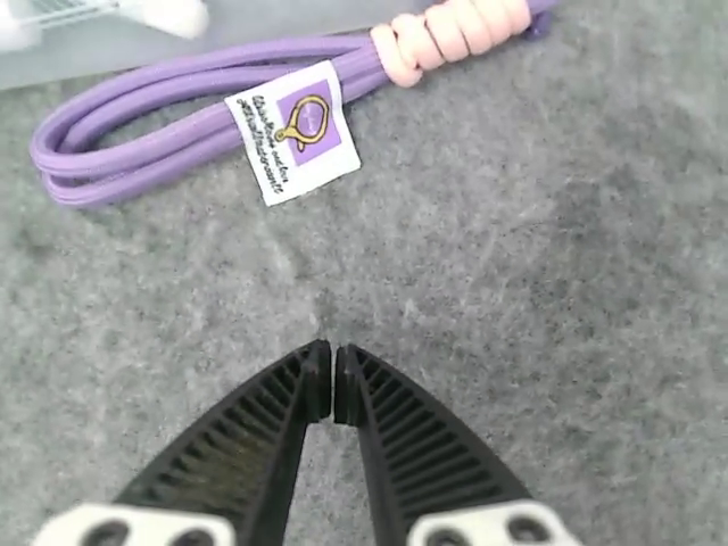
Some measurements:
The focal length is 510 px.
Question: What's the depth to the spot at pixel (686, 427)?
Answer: Roughly 13.8 centimetres

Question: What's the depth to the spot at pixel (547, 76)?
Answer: Roughly 14.9 centimetres

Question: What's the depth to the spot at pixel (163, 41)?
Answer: Roughly 14.4 centimetres

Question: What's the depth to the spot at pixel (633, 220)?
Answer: Roughly 14.4 centimetres

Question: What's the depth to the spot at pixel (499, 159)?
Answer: Roughly 14.5 centimetres

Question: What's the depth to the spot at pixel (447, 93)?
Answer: Roughly 14.7 centimetres

